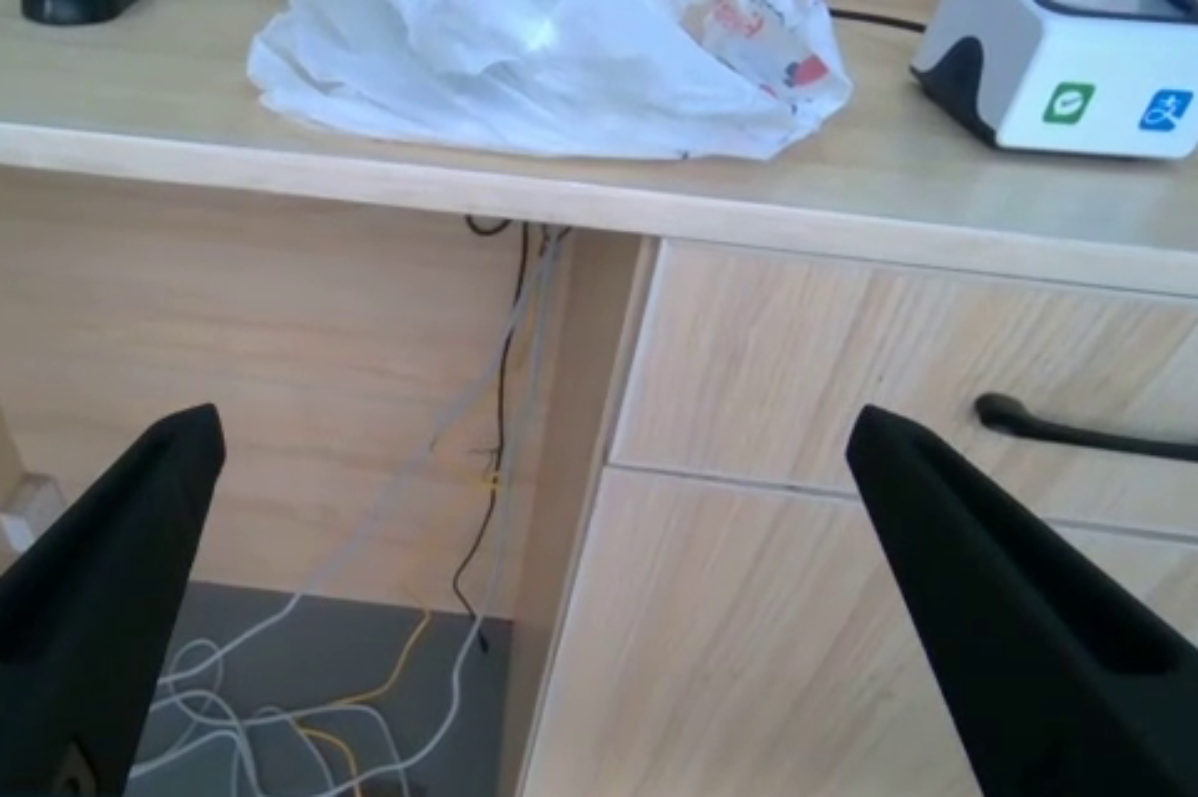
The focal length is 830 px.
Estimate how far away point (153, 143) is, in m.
0.30
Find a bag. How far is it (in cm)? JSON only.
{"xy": [534, 61], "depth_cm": 28.6}
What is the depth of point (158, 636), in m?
0.11
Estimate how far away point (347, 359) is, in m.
0.98
